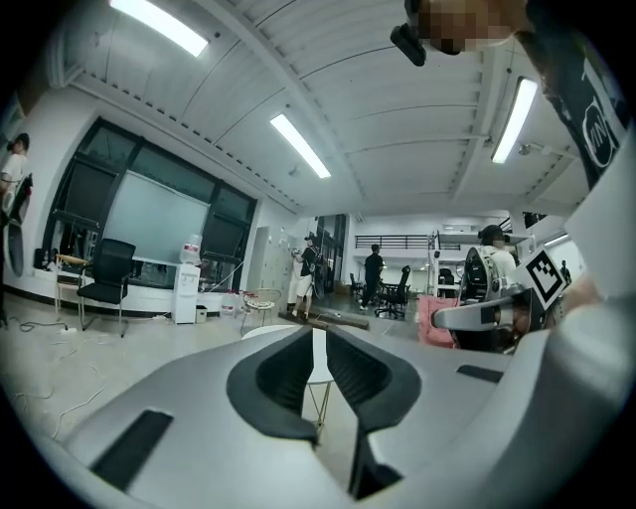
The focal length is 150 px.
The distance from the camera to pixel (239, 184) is 2.76 meters.
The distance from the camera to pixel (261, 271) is 2.72 meters.
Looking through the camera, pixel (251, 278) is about 2.80 meters away.
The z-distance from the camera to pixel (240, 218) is 3.10 meters.
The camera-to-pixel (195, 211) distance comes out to 2.23 meters.
